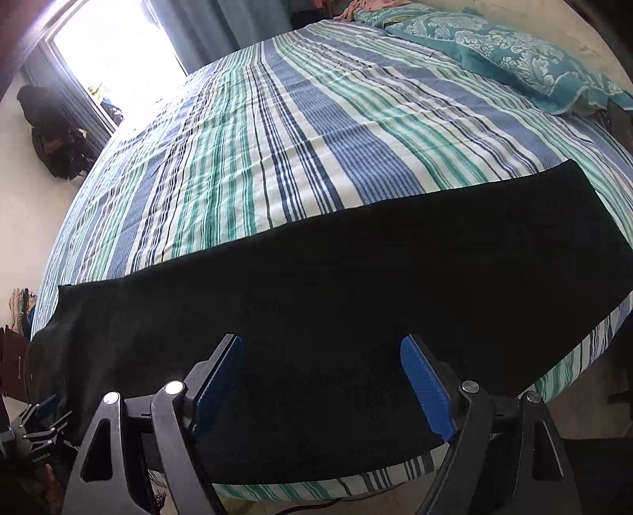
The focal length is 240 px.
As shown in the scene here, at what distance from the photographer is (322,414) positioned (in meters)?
0.118

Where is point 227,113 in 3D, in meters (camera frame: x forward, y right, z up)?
(0.394, -0.191, 0.327)

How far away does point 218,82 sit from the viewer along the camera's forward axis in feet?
1.944

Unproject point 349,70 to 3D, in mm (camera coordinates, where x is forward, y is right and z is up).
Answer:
(375, 59, 420)

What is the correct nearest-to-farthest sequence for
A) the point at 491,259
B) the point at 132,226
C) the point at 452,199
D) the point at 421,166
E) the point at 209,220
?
the point at 491,259
the point at 452,199
the point at 421,166
the point at 209,220
the point at 132,226

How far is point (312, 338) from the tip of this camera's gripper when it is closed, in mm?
11

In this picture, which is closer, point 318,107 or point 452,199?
point 452,199

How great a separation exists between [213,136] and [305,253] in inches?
13.28

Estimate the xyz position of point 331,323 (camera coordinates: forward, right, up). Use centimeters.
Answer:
(13.9, 0.6, -2.9)

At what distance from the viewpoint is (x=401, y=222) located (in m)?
0.158

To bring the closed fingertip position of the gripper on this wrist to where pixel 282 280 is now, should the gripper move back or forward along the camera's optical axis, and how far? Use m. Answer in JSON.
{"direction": "forward", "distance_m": 0.030}

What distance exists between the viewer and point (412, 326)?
12.7 centimetres

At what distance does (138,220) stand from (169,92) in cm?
123.2

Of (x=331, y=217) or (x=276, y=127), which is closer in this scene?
(x=331, y=217)

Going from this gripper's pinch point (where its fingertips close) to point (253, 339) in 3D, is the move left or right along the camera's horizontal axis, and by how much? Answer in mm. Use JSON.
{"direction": "left", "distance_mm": 43}

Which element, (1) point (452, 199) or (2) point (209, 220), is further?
(2) point (209, 220)

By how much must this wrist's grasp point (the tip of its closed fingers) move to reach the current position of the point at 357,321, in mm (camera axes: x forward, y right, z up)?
(7, 20, 9)

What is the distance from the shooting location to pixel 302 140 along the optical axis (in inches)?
10.33

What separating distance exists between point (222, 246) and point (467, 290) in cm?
18.0

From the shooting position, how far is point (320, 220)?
17.5cm

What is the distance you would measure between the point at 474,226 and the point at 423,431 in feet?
0.439

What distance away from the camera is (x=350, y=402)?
0.118 meters

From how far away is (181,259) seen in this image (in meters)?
0.191

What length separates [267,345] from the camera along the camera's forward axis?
142 mm

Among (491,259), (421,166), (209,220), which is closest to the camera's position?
(491,259)

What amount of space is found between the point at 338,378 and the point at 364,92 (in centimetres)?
38.6

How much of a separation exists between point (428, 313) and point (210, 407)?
0.389ft
